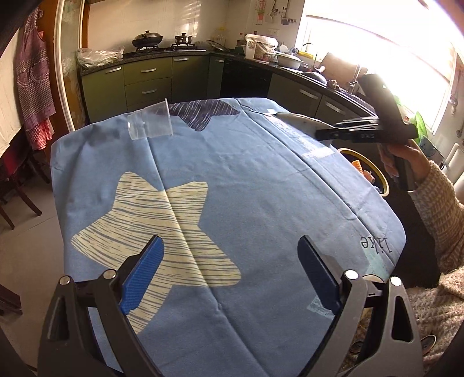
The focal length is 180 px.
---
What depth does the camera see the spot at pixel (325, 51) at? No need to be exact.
Roughly 1.05 m.
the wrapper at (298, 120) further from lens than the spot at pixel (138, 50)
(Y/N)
N
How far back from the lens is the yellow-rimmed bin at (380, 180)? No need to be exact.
It's about 0.47 m away.
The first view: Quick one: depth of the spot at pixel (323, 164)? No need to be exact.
Its depth is about 0.34 m.
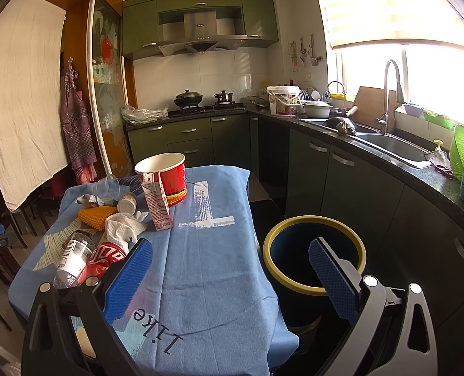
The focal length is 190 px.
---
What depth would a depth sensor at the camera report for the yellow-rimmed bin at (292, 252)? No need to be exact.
The camera is 0.48 m from the yellow-rimmed bin at (292, 252).
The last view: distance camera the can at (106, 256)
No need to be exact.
I'd estimate 0.24 m.
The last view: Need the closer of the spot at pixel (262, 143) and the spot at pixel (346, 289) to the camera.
The spot at pixel (346, 289) is nearer.
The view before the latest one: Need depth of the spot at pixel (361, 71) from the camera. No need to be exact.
The spot at pixel (361, 71) sits about 0.84 m away.
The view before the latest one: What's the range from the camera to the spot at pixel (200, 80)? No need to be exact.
Depth: 1.59 m.
